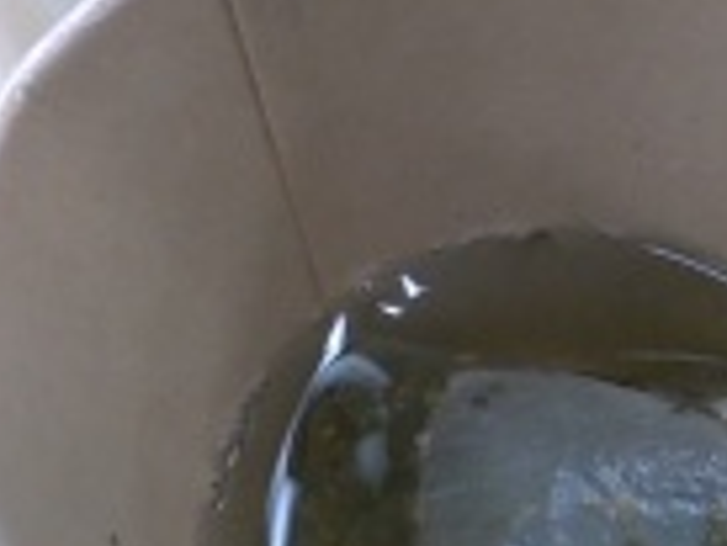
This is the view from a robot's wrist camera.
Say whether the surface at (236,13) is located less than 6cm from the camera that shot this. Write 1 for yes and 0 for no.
0
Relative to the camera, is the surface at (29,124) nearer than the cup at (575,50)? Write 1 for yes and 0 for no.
1
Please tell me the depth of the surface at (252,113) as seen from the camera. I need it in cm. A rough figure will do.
about 10cm
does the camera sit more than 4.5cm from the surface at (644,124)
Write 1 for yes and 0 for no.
1
